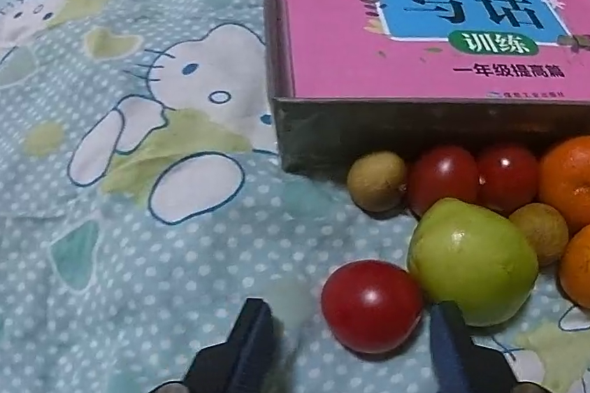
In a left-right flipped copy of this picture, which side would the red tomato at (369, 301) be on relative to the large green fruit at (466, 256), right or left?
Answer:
right
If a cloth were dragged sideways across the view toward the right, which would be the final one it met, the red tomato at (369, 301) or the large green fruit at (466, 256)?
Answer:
the large green fruit
